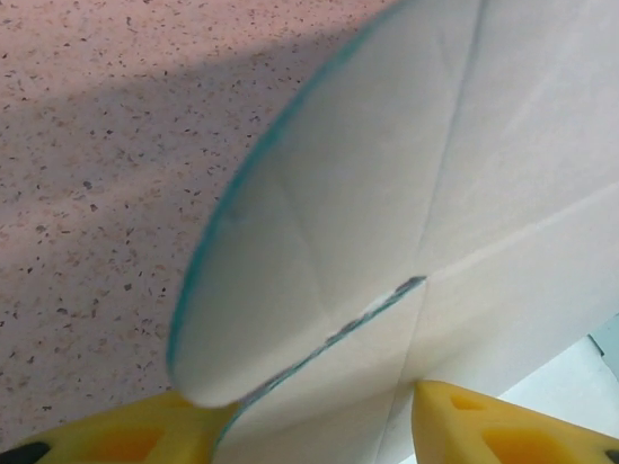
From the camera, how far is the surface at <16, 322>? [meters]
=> around 0.170 m
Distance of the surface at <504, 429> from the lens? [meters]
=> around 0.068 m
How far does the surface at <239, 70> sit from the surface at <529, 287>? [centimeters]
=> around 19.8 cm
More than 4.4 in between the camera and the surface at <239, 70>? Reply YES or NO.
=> YES
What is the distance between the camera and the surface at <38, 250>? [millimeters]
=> around 183 mm
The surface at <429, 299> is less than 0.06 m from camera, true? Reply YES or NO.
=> NO
